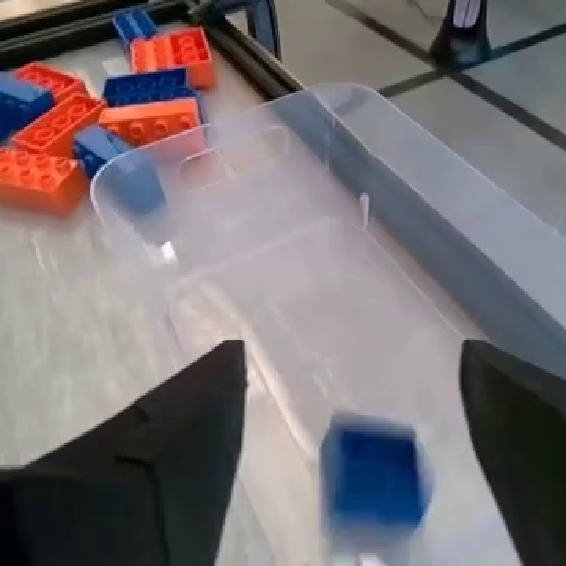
Do you know how far the fingertips are from the tray at [505, 283]?

The fingertips are 5.9 in from the tray at [505, 283].

Does the hand's line of travel pass the blue block at [370, 470] at a distance of 1.5 in or less? (yes/no)

no

Along the approach vector, what's the offset from the TCP to the blue block at [370, 470]?

About 2.0 in, forward only.

